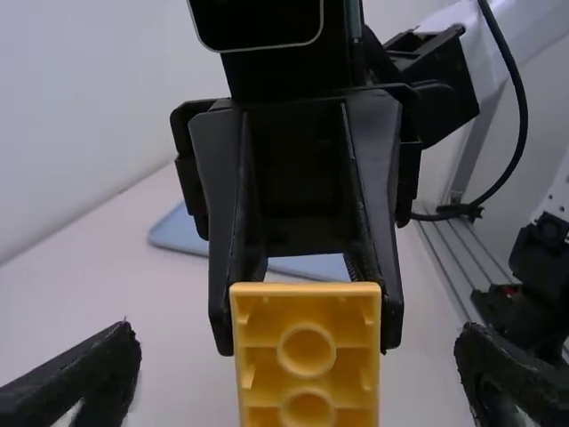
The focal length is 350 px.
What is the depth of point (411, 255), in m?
0.702
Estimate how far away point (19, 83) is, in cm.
48.3
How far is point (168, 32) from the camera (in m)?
0.853
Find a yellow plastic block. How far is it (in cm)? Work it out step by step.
Position in the image: (307, 337)
Endpoints: (236, 354), (379, 354)
Size in the image = 379 - 236 = 143 px
Real size ~ 3.0 cm
Depth = focal length * real size / size in the image = 350 * 3.0 / 143 = 7.3 cm
